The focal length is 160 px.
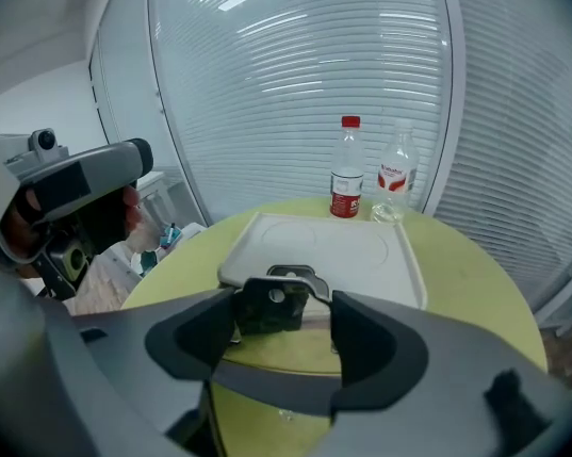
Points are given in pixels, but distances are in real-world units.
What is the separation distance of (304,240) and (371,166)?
1.129ft

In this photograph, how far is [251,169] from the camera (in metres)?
0.624

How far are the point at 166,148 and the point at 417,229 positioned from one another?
122.6cm

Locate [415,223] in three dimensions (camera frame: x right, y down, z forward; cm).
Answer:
(32.3, -0.6, 34.1)

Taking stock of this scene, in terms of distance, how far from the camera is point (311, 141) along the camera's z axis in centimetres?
44.9

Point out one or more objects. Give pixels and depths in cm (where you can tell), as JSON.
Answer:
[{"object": "shallow white box", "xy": [344, 250], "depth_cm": 22.5}, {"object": "black binder clip", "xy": [271, 308]}]

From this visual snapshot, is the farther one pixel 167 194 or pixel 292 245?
pixel 167 194

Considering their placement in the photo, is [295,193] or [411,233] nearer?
[411,233]

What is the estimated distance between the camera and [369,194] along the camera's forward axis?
1.572ft

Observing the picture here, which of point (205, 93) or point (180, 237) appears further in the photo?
point (180, 237)

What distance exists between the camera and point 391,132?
0.336m

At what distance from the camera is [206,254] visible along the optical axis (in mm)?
348

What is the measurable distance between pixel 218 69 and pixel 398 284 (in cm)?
76.4

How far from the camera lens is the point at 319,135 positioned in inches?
16.88

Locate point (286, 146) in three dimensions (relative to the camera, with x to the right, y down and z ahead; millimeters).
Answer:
(1, -275, 498)

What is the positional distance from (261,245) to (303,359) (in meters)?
0.170

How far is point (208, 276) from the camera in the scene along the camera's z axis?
0.303 metres

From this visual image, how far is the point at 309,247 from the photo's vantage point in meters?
0.237
